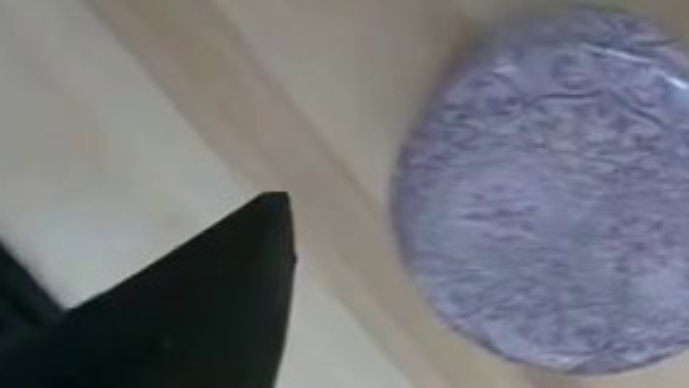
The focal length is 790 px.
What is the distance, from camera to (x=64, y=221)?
0.718ft

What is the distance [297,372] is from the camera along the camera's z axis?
0.217 m

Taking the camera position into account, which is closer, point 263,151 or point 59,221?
point 263,151

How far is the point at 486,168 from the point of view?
133mm

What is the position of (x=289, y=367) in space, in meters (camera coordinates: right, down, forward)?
(-0.013, 0.045, 0.216)

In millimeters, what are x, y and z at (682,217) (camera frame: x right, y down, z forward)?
(56, 4, 125)

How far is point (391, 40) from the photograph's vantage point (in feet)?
0.544

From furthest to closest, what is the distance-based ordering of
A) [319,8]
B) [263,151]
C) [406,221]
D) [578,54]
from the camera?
[263,151], [319,8], [406,221], [578,54]

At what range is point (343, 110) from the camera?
17.7cm

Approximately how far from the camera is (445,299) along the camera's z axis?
5.78 inches

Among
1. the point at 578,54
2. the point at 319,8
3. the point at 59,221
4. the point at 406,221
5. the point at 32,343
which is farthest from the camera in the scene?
the point at 59,221

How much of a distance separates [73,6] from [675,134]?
138mm

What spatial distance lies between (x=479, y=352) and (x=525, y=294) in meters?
0.059

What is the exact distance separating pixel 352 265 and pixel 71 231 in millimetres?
78

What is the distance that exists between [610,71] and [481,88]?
21mm

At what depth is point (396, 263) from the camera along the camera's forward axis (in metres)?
0.191

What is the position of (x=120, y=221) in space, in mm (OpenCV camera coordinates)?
(-57, 6, 213)

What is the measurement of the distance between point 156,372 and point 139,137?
0.138 metres

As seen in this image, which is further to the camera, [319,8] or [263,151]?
[263,151]

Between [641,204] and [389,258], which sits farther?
[389,258]

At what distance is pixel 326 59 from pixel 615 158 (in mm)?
72

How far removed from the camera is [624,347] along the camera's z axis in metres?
0.139

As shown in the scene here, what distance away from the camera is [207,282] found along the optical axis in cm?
7.9
